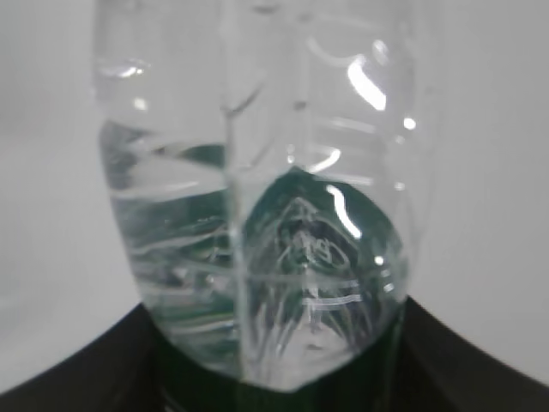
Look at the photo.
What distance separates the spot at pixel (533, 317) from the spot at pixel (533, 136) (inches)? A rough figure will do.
4 in

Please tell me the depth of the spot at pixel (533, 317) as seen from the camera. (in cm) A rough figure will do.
27 cm

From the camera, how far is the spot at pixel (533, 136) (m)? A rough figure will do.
0.27 m

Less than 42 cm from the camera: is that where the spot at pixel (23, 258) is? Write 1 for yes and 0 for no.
1

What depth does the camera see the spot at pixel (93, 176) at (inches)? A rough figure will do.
10 in

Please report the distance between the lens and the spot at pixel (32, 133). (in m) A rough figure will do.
0.21 m

